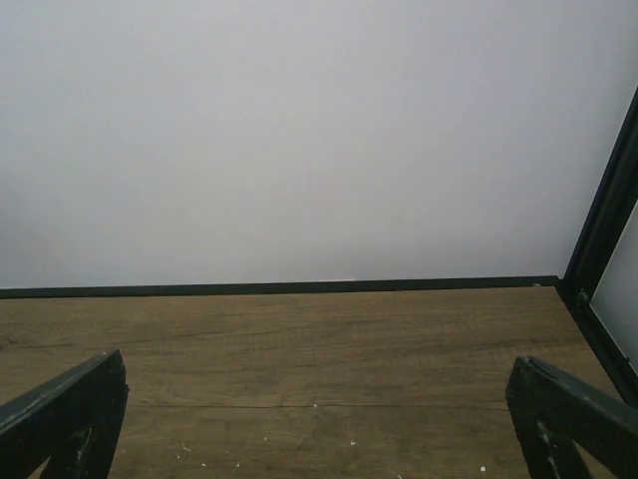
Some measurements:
Could you estimate how far the point at x=328, y=19 is from the camera in meters? Just the number. -> 0.378
is the point at x=330, y=106 behind the point at x=61, y=390 depth-wise
Reply YES or NO. -> YES
Which is closest to the camera between the point at x=473, y=152 and the point at x=504, y=28? -> point at x=504, y=28
